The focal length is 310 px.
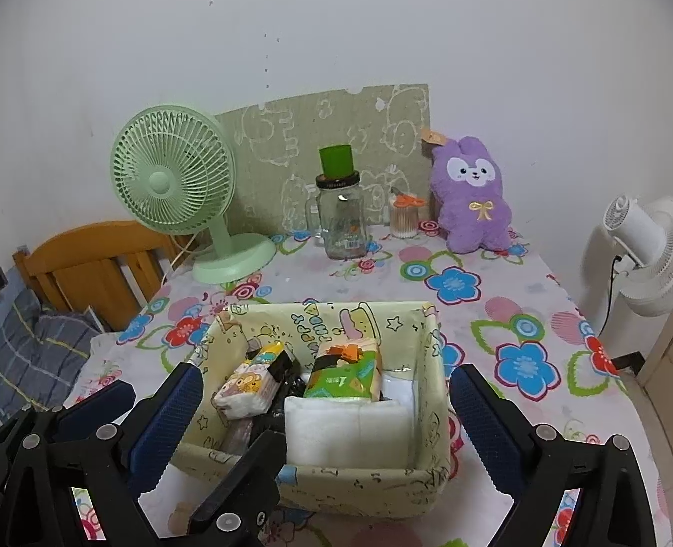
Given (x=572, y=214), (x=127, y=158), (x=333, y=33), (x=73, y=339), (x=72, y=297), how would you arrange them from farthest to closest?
(x=72, y=297) → (x=73, y=339) → (x=572, y=214) → (x=333, y=33) → (x=127, y=158)

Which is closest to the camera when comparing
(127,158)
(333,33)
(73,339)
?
(127,158)

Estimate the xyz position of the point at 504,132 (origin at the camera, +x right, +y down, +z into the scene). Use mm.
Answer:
(338, -282, 507)

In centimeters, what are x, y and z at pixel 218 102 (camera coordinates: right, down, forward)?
(-23.3, -34.5, 51.8)

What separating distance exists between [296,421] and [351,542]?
0.365 feet

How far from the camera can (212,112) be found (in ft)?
1.738

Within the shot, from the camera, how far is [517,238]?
0.506m

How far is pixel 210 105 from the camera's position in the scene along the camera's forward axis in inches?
20.49

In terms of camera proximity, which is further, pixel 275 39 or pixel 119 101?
pixel 119 101

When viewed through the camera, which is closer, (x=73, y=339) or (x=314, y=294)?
(x=314, y=294)

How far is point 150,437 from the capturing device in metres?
0.065

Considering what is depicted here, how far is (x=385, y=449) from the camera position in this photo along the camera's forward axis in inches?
7.19

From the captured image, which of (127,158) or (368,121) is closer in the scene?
(127,158)

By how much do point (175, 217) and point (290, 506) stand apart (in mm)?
409

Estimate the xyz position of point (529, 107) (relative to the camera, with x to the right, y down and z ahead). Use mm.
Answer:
(393, -337, 467)

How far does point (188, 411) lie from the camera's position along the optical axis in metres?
0.091

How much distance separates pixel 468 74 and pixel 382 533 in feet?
2.214

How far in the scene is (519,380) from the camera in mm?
265

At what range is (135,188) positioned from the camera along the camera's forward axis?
1.273 ft

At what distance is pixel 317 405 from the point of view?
20.0cm

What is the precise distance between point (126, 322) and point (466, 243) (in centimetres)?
98.8

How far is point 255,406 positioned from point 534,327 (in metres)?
0.326

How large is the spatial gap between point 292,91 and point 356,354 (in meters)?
0.493
